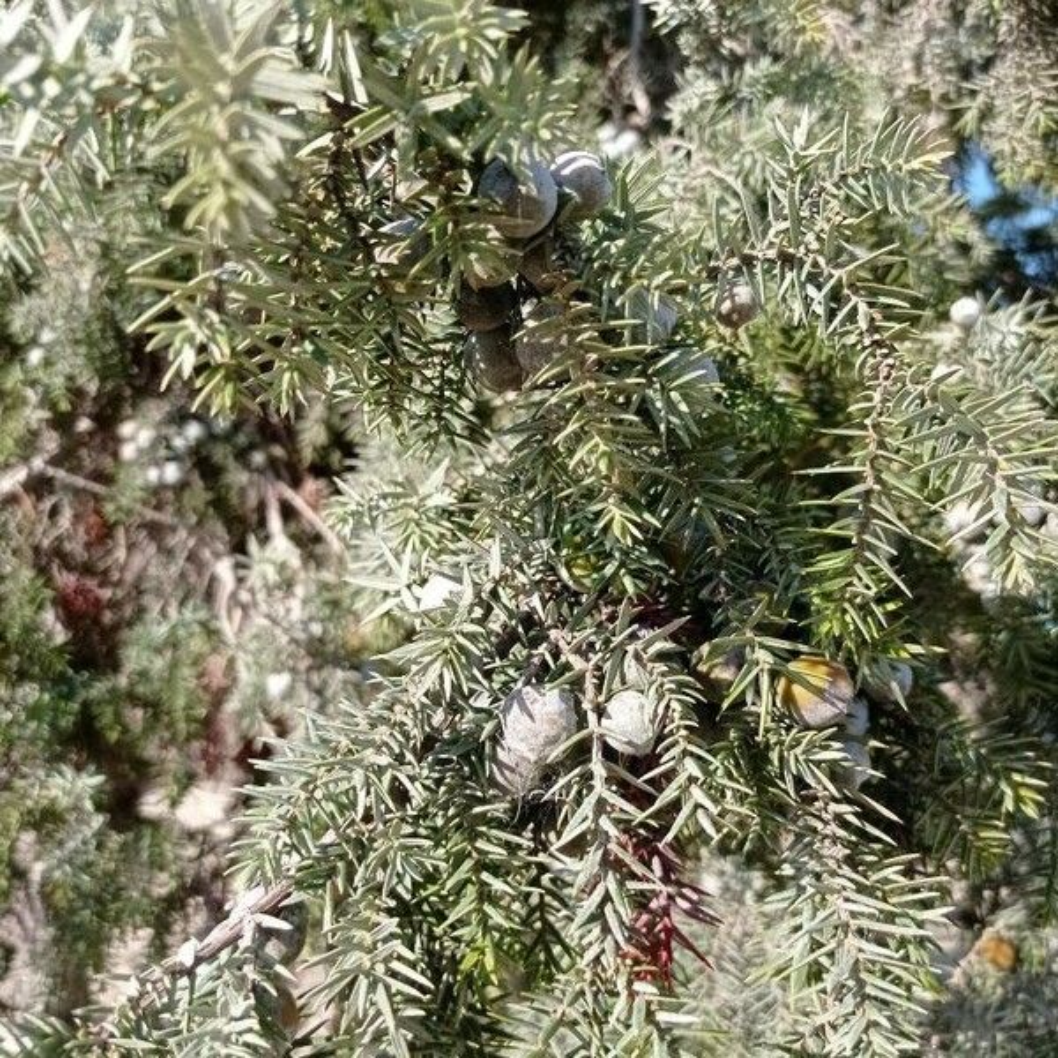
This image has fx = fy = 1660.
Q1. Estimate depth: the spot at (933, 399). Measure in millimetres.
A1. 265 millimetres

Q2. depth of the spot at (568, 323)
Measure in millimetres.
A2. 254 millimetres

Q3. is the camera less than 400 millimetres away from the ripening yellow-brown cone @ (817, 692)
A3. yes

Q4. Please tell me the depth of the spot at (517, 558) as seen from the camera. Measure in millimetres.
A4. 289 millimetres

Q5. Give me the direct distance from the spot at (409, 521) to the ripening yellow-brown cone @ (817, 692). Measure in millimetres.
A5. 98 millimetres

